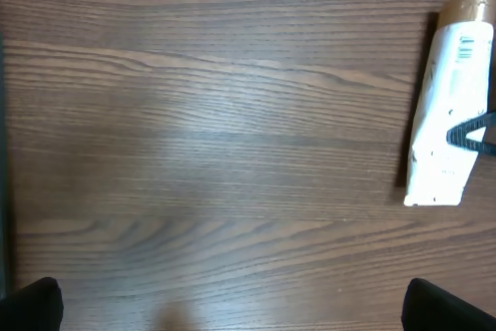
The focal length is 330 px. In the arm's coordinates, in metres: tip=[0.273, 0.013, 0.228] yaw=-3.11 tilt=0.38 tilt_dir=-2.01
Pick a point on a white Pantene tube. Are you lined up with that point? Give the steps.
White Pantene tube: pixel (453, 98)
Going straight down, the gripper lands at: (184, 186)
Offset right in the picture ≈ 0.267 m
Offset up in the picture ≈ 0.091 m
Picture right, in the arm's axes = (cos(yaw), sin(yaw)) = (cos(-3.11), sin(-3.11)) = (-1.000, -0.032)
Picture up, in the arm's axes = (-sin(yaw), cos(yaw)) = (0.032, -1.000)
Move = offset right × picture right + offset up × picture up = 0.267 × (-1.000, -0.032) + 0.091 × (0.032, -1.000) = (-0.264, -0.100) m
Goal = tip + move = (0.273, 0.013) + (-0.264, -0.100) = (0.009, -0.087) m
Length of the move = √((-0.264)² + (-0.100)²) = 0.282 m
Lined up (within 0.02 m)? 0.282 ≥ 0.02, so no
